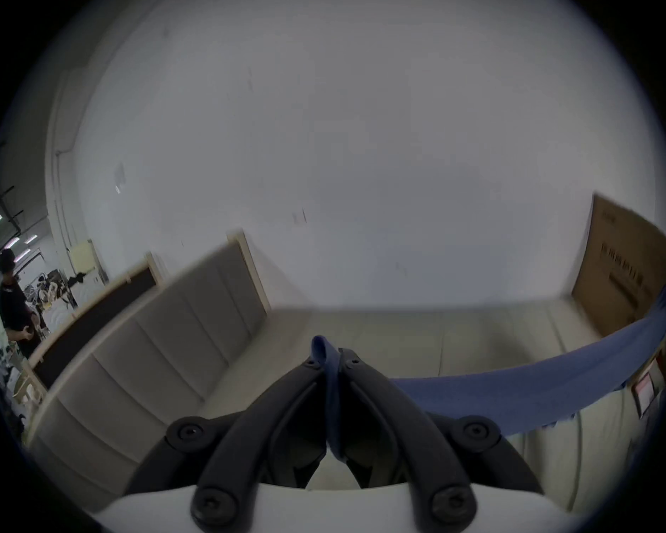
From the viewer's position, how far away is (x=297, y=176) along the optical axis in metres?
0.602

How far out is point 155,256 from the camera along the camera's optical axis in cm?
99.6

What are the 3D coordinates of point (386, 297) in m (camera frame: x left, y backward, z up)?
(-0.201, -0.740, -0.118)

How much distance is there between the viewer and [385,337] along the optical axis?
611 millimetres

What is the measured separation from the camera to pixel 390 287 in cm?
71.6

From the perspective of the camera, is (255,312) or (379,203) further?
(255,312)

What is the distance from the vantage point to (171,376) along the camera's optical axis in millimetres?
372

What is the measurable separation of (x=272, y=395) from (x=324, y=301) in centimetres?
76.0

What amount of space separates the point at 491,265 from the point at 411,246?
316 millimetres

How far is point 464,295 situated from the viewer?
654mm

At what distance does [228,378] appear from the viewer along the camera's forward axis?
1.771ft

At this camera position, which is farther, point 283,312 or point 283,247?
point 283,312

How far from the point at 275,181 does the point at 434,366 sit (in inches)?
29.69

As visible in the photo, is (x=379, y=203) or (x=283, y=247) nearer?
(x=379, y=203)

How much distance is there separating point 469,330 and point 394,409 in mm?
667

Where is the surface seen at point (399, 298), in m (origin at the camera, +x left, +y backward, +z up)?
(-0.251, -0.728, -0.121)

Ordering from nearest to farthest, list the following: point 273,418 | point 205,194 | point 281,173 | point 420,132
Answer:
point 273,418 < point 420,132 < point 281,173 < point 205,194

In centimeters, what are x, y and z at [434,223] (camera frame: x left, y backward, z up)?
(-31.8, -57.2, 13.6)

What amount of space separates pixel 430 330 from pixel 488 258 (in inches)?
12.96

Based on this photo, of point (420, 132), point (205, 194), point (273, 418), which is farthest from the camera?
point (205, 194)

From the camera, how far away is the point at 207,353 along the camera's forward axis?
20.15 inches

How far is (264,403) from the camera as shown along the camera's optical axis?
2.36 inches

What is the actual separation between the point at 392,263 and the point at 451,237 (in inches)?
8.69
